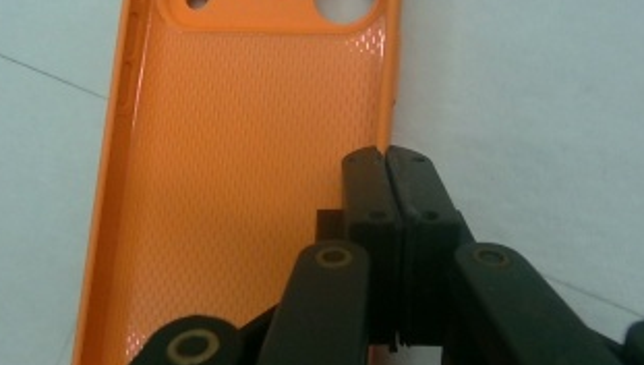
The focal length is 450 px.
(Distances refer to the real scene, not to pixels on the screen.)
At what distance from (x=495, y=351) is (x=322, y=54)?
0.073m

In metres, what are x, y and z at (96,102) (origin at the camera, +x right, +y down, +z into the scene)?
(-0.072, -0.026, 0.145)

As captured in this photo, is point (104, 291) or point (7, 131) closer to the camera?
point (104, 291)

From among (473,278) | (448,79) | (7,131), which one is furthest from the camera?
(7,131)

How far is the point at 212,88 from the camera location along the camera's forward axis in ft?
0.359

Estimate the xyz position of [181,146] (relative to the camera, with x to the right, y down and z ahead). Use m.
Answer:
(-0.034, -0.009, 0.109)

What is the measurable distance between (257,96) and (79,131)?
0.073 m

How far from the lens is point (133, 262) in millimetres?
108

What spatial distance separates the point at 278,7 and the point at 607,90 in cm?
8.7

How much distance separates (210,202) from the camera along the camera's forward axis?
10.5cm

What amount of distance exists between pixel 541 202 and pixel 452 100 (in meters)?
0.035

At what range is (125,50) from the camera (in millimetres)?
109

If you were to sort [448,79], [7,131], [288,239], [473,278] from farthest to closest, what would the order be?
[7,131] > [448,79] > [288,239] > [473,278]

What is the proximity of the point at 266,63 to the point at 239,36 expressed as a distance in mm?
11

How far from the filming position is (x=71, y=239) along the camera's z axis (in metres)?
0.141

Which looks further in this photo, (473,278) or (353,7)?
(353,7)

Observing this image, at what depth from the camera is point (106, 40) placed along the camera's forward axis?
0.147 metres

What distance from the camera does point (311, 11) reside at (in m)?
0.107

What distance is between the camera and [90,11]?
0.150 m

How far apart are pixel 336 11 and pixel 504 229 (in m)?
0.071

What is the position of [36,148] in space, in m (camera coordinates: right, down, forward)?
(-0.092, -0.011, 0.148)

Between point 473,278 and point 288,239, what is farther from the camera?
point 288,239

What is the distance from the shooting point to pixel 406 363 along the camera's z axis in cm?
11.5
